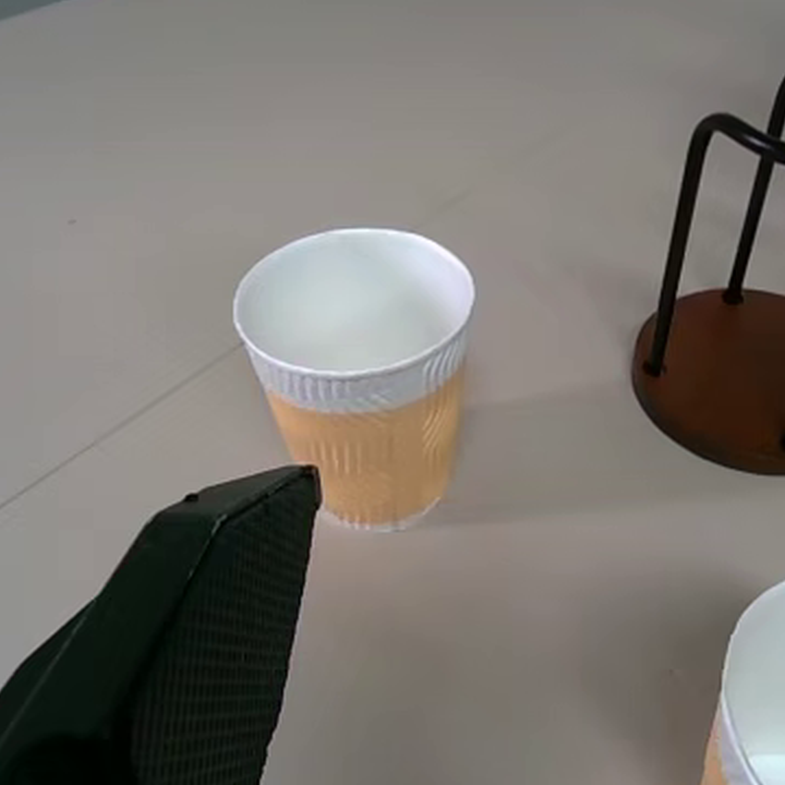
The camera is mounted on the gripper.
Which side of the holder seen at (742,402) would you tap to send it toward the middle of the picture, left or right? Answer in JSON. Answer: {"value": "right"}
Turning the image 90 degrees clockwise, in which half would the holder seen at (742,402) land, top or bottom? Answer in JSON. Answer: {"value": "bottom"}
